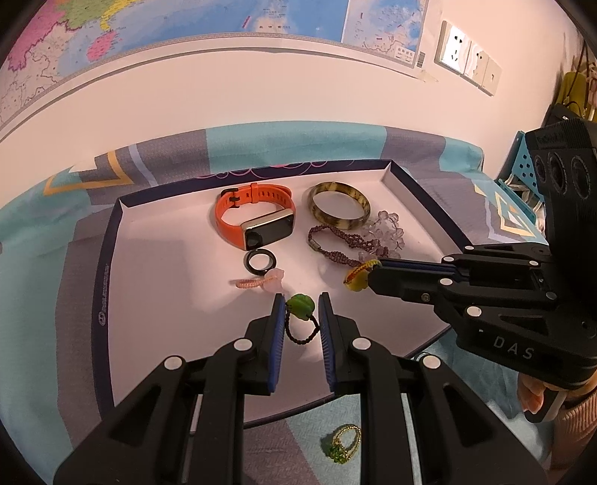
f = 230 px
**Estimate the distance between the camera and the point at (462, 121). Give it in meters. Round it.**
0.35 m

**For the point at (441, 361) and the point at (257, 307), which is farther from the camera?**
the point at (257, 307)

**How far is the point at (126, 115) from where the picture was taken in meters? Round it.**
0.17 m

